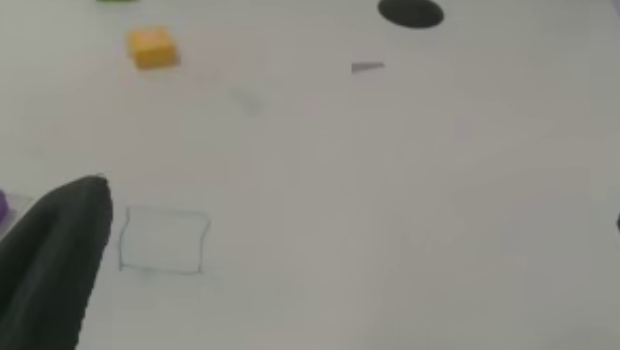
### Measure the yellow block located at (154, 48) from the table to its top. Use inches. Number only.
0.7

